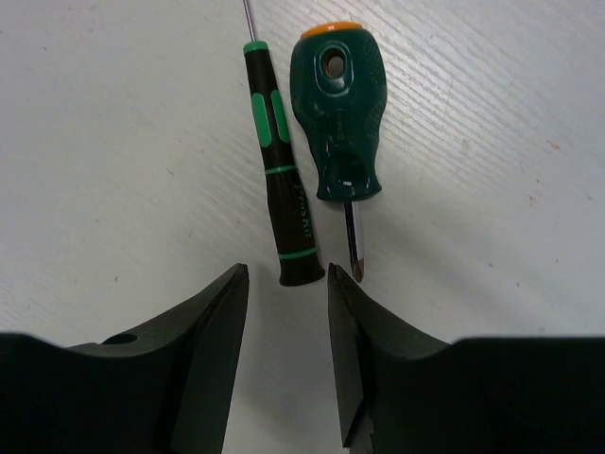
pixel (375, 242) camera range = 0.161 m
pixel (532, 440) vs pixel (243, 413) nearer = Pixel (532, 440)
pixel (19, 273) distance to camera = 0.194 m
